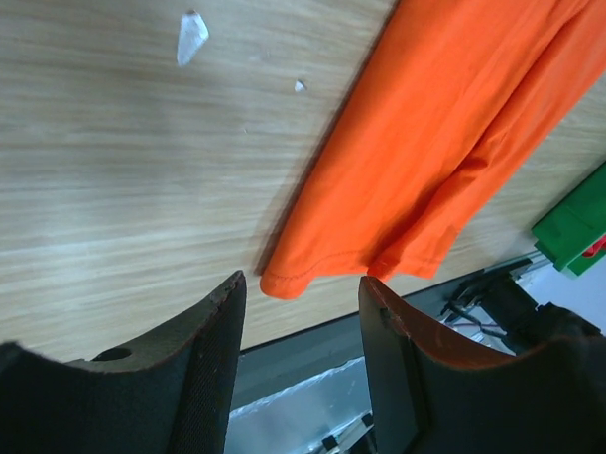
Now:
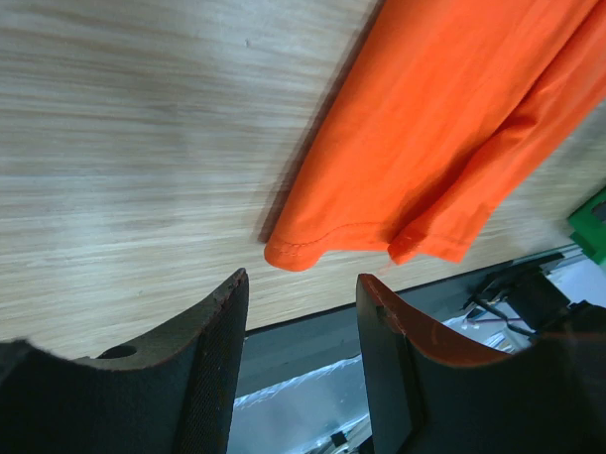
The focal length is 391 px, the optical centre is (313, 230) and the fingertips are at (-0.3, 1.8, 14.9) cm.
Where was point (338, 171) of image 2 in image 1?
[322, 216]
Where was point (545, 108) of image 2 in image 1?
[493, 152]
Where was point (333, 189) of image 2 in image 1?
[318, 229]
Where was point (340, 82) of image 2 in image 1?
[321, 148]
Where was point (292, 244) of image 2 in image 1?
[284, 277]
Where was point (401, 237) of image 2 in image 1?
[378, 262]
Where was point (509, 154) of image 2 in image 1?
[467, 188]
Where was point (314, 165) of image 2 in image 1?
[302, 212]
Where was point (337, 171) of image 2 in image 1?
[321, 216]
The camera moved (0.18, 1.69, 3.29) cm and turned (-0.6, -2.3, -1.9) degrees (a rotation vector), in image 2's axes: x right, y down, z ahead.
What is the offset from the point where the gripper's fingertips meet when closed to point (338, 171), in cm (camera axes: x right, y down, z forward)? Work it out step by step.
In image 1: (322, 216)
Lens distortion: small
Without the rotation = (322, 216) rotated by (0.6, 2.3, 1.9) degrees = (338, 212)
Parallax in y = 212 - 171 = 41 px
Pixels from centre = 212 - 230 = -18 px
Depth = (focal length × move down - pixels from centre × move ahead) / parallax = (391 × 1.69 - (-18) × 3.29) / 41 = (660.79 - (-59.22)) / 41 = 720.01 / 41 = 17.6 cm
Right of the camera = (x - centre x) × depth / focal length = (338 - 313) × 17.6 / 391 = 1.1 cm
Down from the camera = (y - centre y) × depth / focal length = (171 - 230) × 17.6 / 391 = -2.7 cm
From the fingertips = (right, down, depth) - fingertips = (1.1, -2.7, 17.6) - (-0.3, 1.8, 14.9) = (1.4, -4.5, 2.7) cm
Between the fingers? no
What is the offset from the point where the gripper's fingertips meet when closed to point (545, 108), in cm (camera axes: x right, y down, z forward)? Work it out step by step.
In image 1: (493, 152)
Lens distortion: small
Without the rotation = (493, 152) rotated by (0.6, 2.3, 1.9) degrees = (515, 153)
Parallax in y = 153 - 108 = 45 px
Pixels from centre = 153 - 230 = -77 px
Depth = (focal length × move down - pixels from centre × move ahead) / parallax = (391 × 1.69 - (-77) × 3.29) / 45 = (660.79 - (-253.33)) / 45 = 914.12 / 45 = 20.3 cm
Right of the camera ≈ 12.2 cm
Down from the camera ≈ -6.4 cm
From the fingertips = (right, down, depth) - fingertips = (12.2, -6.4, 20.3) - (-0.3, 1.8, 14.9) = (12.5, -8.2, 5.4) cm
Between the fingers? no
